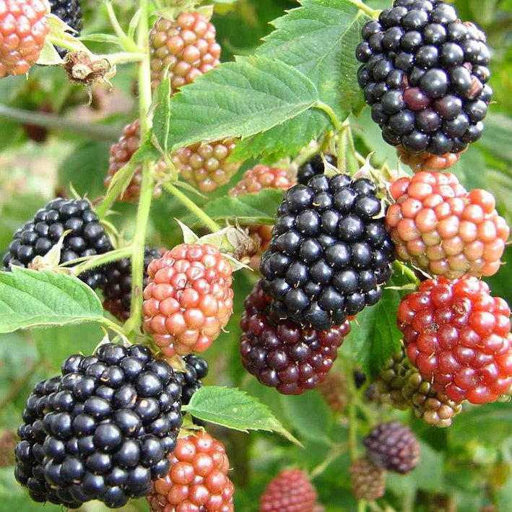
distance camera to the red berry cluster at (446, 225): 6.5 in.
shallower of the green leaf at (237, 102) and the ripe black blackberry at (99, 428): The ripe black blackberry.
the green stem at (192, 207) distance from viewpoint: 7.3 in.
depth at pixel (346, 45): 7.6 in.
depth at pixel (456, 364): 6.8 in.
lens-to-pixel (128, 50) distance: 7.7 in.
